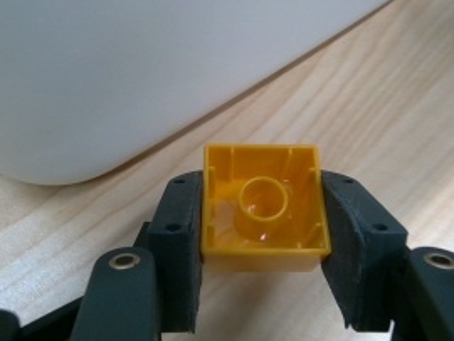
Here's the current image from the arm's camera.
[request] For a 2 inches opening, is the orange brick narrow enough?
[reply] yes
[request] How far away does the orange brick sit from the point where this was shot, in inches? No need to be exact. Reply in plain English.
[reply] The orange brick has a depth from the camera of 4 inches.
